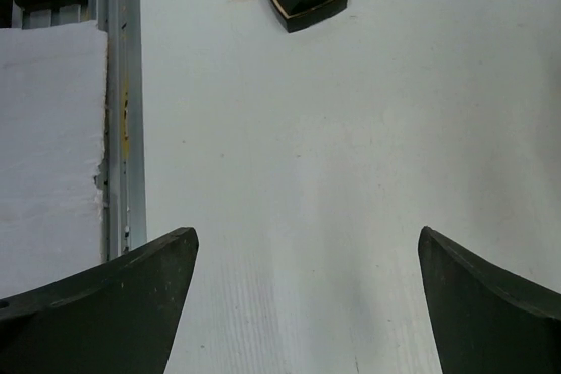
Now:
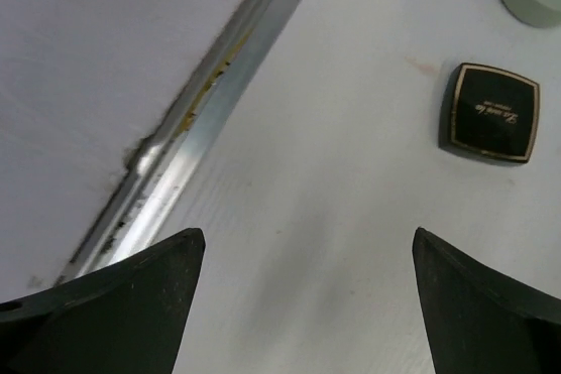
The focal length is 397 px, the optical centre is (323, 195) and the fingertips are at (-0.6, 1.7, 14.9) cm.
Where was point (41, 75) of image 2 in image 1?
[14, 173]
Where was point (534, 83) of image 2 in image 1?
out of view
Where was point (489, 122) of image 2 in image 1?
out of view
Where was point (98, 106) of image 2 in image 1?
[60, 166]
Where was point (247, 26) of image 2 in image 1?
[124, 65]
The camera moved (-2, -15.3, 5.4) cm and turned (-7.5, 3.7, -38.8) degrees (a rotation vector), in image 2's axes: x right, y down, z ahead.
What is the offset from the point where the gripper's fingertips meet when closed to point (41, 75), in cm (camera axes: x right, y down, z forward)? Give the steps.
In image 1: (14, 173)
Lens distortion: small
With the camera's turn undone = (14, 173) rotated by (7.5, -3.7, 38.8) degrees = (65, -98)
Parallax in y = -98 − 75 = -173 px
Pixels from centre = -98 − 195 = -293 px
Depth = (focal length × move down − pixels from centre × move ahead) / parallax = (397 × (-15.3) − (-293) × 5.4) / (-173) = (-6074.1 − (-1582.2)) / (-173) = -4491.9 / (-173) = 26.0 cm
Right of the camera ≈ -18.7 cm
Down from the camera ≈ -8.0 cm
From the fingertips = (right, down, depth) − fingertips = (-18.7, -8.0, 26.0) − (-0.6, 1.7, 14.9) = (-18.1, -9.7, 11.1) cm
Is that point where the fingertips would close? no
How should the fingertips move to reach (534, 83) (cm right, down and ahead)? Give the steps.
In image 1: out of view, so can't triangulate
Estimated depth ≈ 28.3 cm
Right of the camera ≈ 15.2 cm
Down from the camera ≈ -8.1 cm
From the fingertips = (right, down, depth) − fingertips = (15.2, -8.1, 28.3) − (-0.6, 1.7, 14.9) = (15.8, -9.8, 13.4) cm
Is that point where the fingertips would close? no
